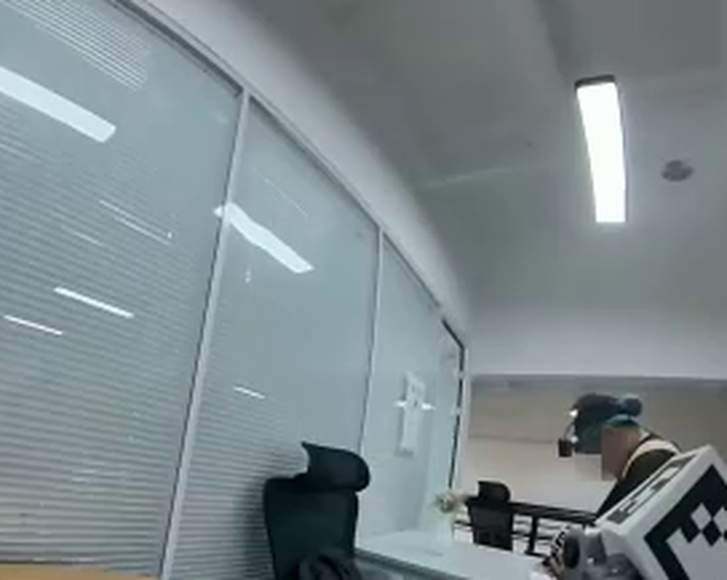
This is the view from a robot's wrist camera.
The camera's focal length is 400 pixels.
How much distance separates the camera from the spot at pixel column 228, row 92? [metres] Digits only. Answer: 1.42
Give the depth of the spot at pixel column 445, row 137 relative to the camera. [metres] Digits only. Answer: 3.17
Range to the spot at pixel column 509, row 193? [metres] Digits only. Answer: 3.51
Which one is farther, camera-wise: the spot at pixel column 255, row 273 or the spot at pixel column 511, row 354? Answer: spot at pixel column 511, row 354
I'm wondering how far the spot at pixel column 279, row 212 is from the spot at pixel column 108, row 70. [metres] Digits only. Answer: 0.75
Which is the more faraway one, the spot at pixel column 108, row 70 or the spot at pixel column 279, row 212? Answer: spot at pixel column 279, row 212
